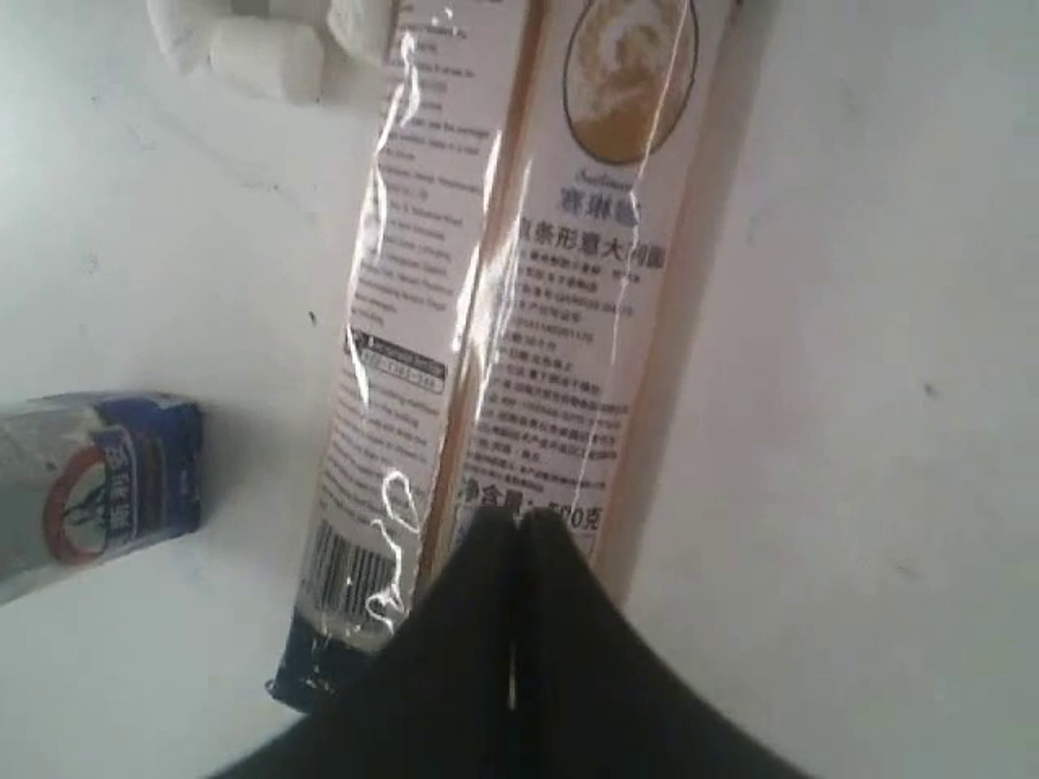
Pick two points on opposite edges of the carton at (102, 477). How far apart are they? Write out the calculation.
Actual size ≈ 5.3 cm
Opposite edges: (102, 393), (102, 562)
Size in pixels = 562 − 393 = 169 px
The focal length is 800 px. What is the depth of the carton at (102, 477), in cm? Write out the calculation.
Distance from the camera = focal length × actual size ÷ size in pixels = 800 × 5.3 ÷ 169 = 25.1 cm
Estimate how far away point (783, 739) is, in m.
0.22
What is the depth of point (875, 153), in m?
0.20
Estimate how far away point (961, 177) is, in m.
0.19
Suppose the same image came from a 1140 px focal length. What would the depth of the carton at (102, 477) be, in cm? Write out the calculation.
Distance from the camera = focal length × actual size ÷ size in pixels = 1140 × 5.3 ÷ 169 = 35.8 cm
